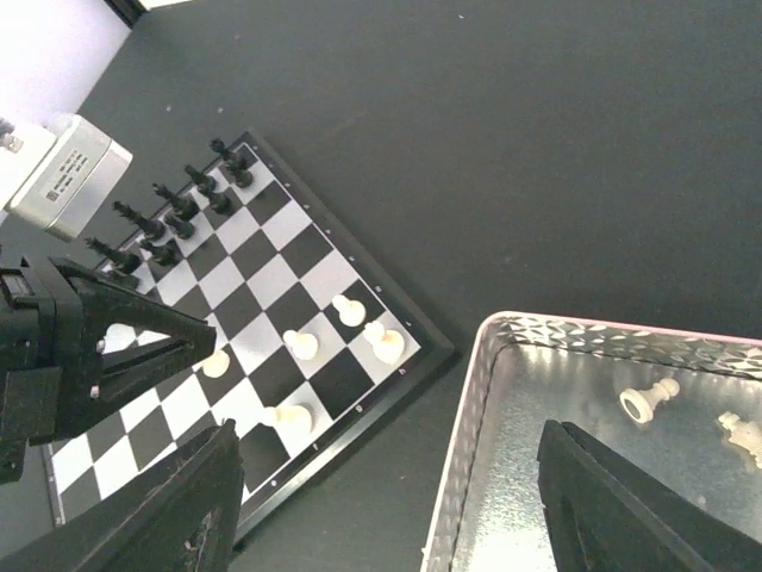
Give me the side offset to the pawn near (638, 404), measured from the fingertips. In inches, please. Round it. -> 4 to the right
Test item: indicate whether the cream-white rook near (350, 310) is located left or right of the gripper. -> left
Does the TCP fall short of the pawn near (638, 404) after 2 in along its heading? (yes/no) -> Yes.
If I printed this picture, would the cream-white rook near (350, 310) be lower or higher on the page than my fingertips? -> Higher.
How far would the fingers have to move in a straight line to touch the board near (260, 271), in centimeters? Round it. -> 25
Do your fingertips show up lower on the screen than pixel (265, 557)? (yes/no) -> No.
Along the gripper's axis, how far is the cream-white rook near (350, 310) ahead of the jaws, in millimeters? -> 170
